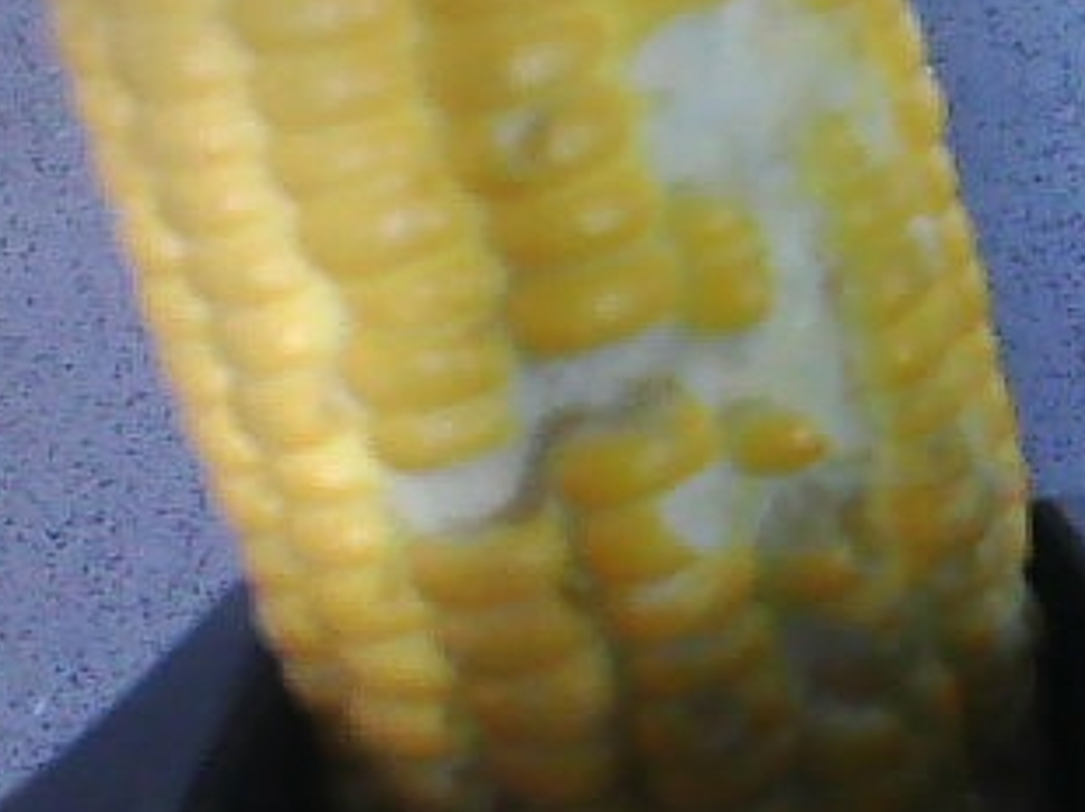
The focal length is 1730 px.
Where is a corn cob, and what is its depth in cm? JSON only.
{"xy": [509, 99], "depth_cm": 8.4}
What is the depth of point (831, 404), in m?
0.093
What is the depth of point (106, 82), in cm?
8.6
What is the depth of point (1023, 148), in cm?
49.5
